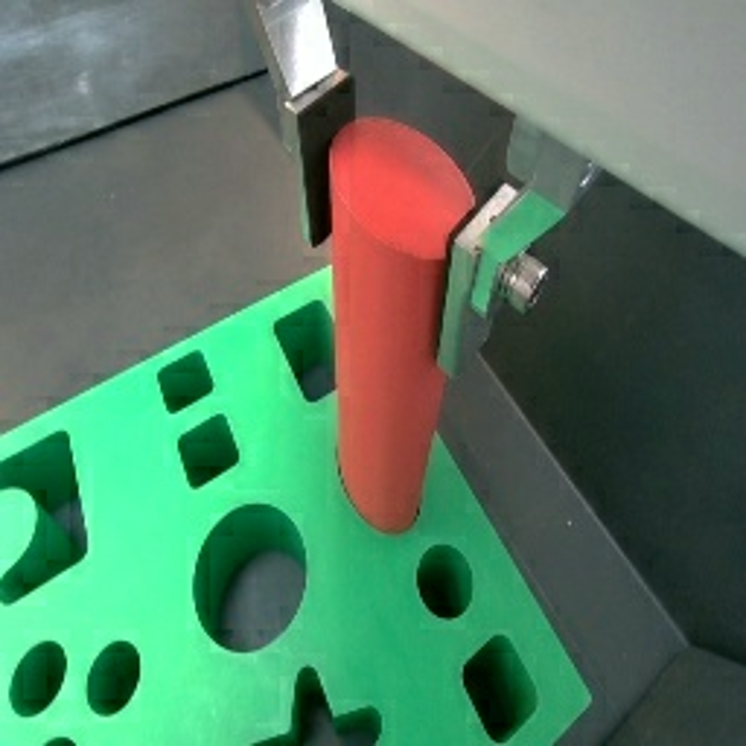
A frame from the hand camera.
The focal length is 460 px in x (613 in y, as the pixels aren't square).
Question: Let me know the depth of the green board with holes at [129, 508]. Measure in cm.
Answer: ~22.9 centimetres

